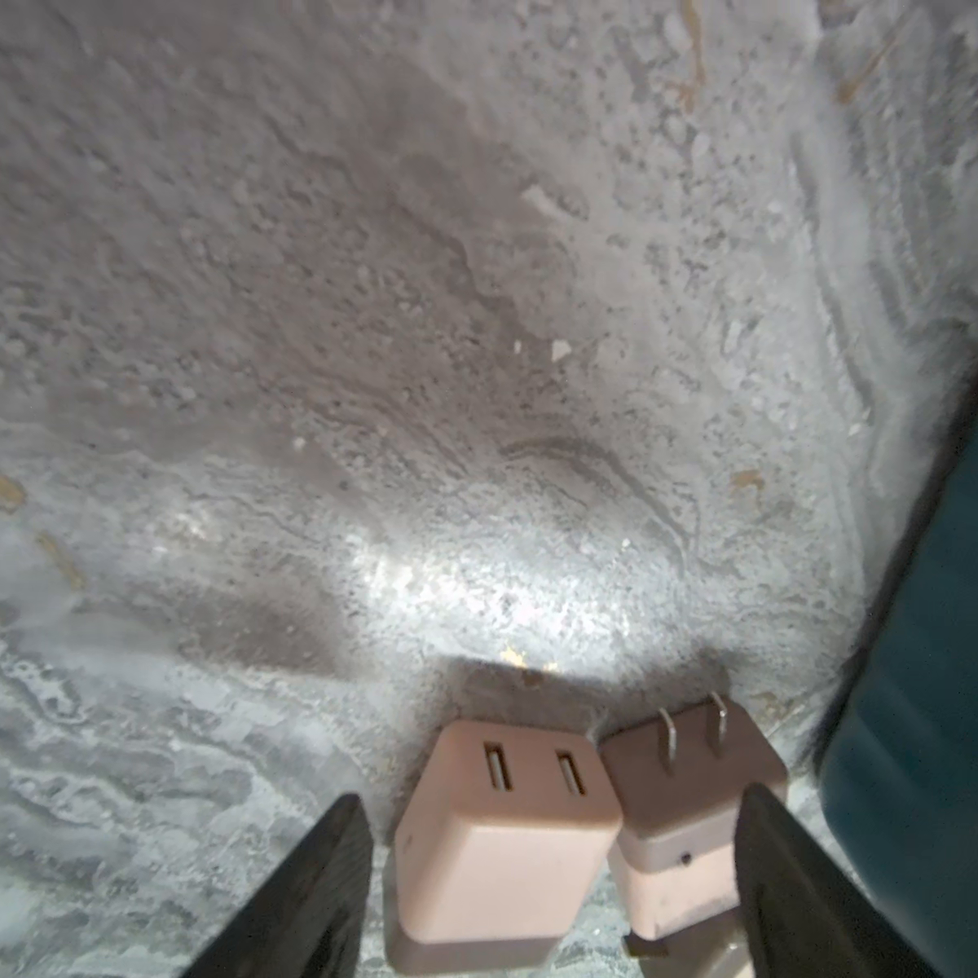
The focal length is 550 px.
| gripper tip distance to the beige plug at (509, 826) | 0.6 inches. |
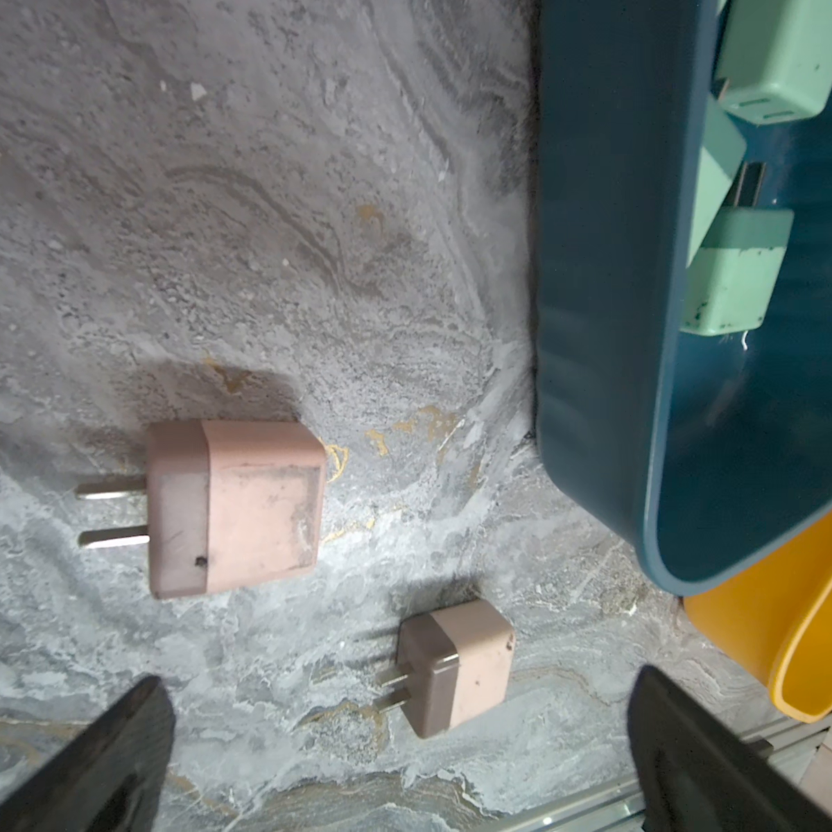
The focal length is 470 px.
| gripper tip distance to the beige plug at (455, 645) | 3.8 inches. |
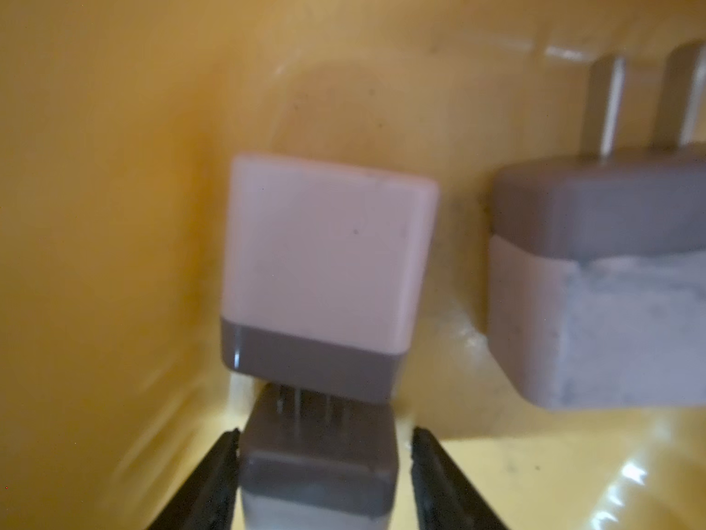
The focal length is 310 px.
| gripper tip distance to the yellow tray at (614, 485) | 3.6 inches. |
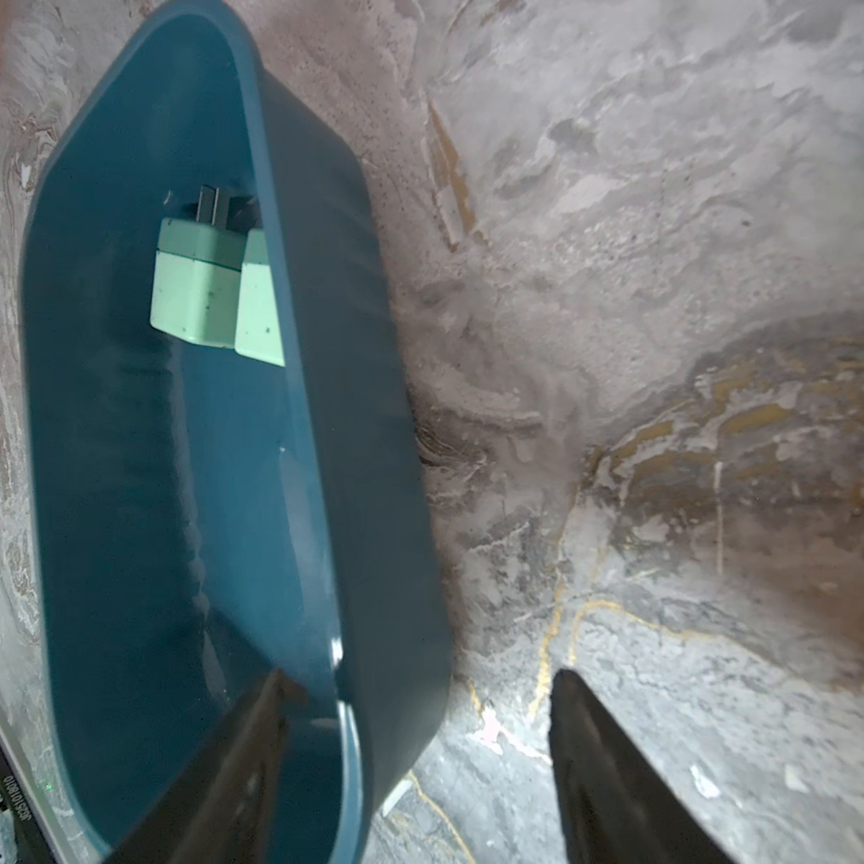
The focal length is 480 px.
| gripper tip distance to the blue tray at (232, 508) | 6.2 inches. |
